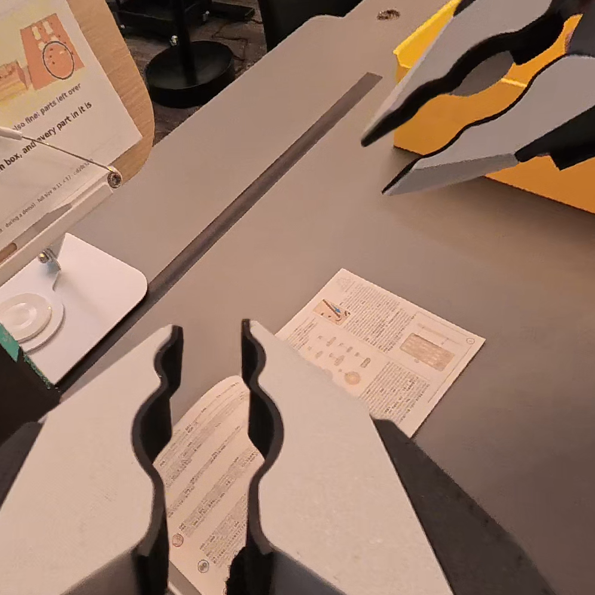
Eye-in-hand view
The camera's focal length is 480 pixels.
Input: Not the pixel distance, the real one: how far is pixel [474, 434] from pixel [20, 225]?
Output: The actual distance between pixel [474, 434] and pixel [20, 225] is close to 36.3cm.
Input: Where along the depth axis is pixel [83, 228], counting from the camera?
Output: Pixel [83, 228] sits 53.5cm from the camera.
Input: What depth does the camera see pixel [474, 434] at?
Output: Seen from the camera, pixel [474, 434] lies at a depth of 37.8cm.
Input: Tell me how far into the scene pixel [67, 255] sits, measured from the camera.
Output: The distance between the lens and pixel [67, 255] is 50.1cm.
